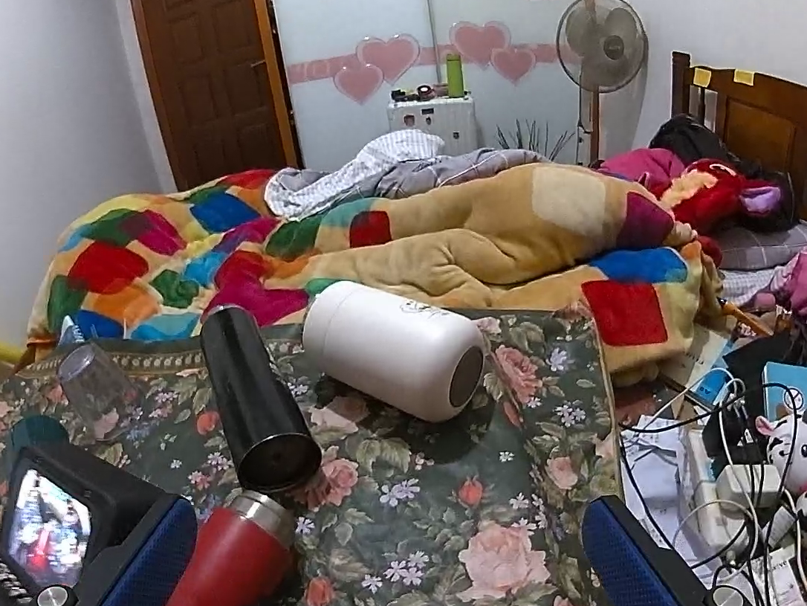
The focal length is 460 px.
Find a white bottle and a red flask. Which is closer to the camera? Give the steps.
White bottle: at (414, 355), depth: about 31.2 cm
Red flask: at (241, 560), depth: about 22.8 cm
Compare the depths: 22.8 < 31.2
Closer: red flask
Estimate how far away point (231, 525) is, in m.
0.24
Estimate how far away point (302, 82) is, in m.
1.79
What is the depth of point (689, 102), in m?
1.08
